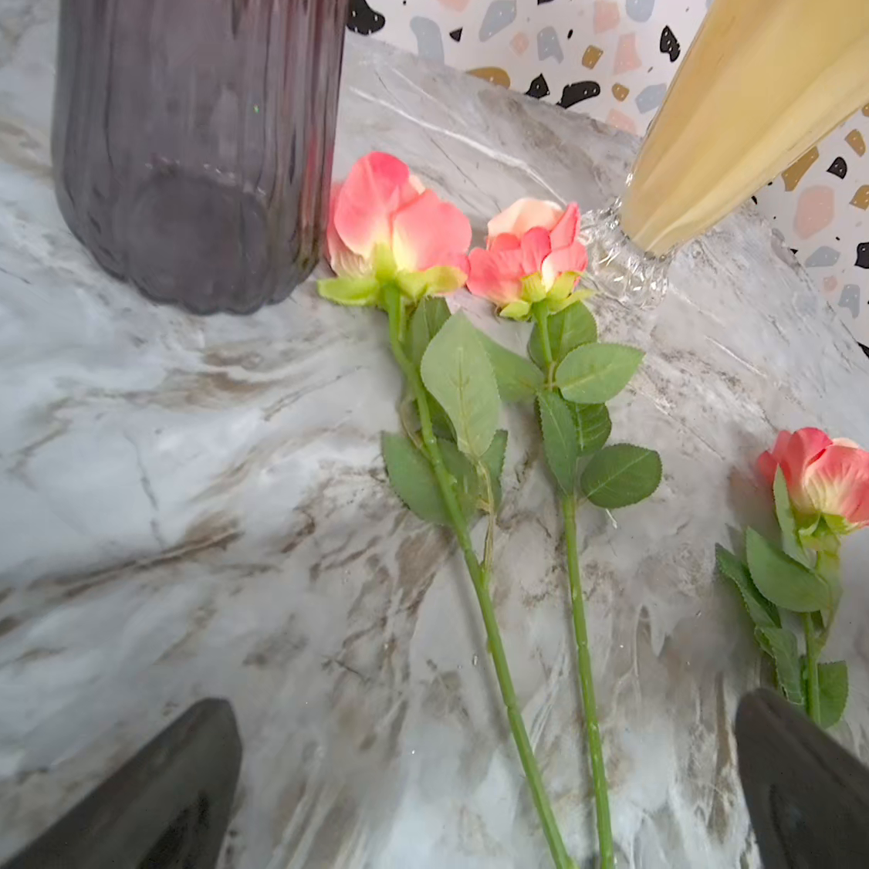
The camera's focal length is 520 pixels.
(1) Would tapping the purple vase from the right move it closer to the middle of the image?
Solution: No.
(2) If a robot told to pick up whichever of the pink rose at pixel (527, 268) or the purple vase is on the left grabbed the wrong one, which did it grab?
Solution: The pink rose.
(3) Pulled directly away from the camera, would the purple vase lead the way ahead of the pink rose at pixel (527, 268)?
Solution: No.
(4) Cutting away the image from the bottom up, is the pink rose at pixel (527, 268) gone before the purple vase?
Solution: Yes.
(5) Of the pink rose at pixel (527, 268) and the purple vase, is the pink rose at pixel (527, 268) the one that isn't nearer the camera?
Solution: Yes.
